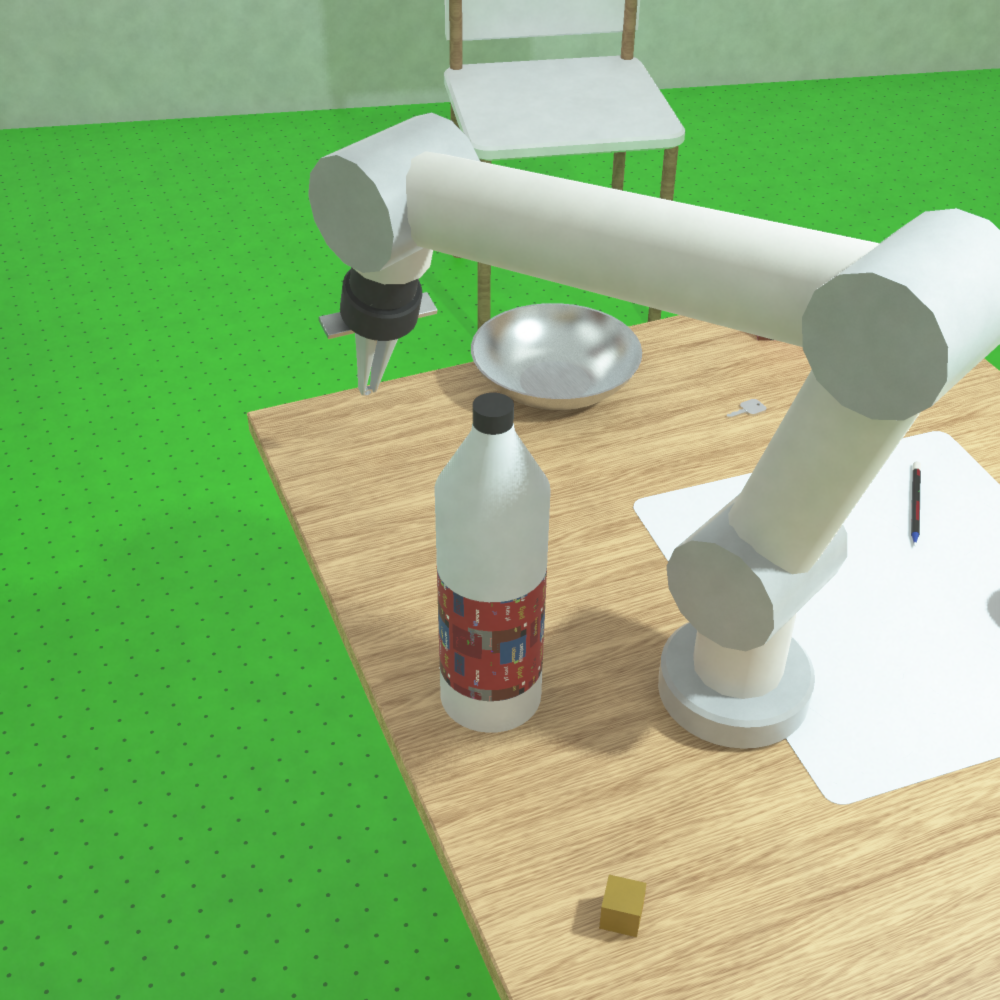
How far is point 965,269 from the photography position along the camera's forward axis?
0.795 meters

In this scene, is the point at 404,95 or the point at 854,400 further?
the point at 404,95

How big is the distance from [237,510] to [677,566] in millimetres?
1518

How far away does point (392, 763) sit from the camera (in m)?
1.972

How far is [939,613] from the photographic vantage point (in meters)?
1.222

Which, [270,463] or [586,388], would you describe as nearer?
[270,463]

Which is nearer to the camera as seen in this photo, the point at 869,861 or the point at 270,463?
the point at 869,861

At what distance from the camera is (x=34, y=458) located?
2524mm

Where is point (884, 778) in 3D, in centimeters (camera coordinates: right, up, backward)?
(31.6, -22.9, -107.5)

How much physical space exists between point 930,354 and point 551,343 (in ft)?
2.601

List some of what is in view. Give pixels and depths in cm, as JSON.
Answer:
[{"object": "key", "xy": [749, 408], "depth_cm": 146.2}, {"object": "bowl", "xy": [556, 355], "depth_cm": 153.5}]

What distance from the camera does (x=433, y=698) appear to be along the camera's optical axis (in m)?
1.138

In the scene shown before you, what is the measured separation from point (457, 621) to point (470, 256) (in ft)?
0.946

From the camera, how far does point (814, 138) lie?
11.957 feet

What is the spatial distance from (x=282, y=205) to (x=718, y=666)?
251.0 cm

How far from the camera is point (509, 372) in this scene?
150.6 cm

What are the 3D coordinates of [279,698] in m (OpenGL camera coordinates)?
(-0.348, -0.313, -2.068)

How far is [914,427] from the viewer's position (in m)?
1.444
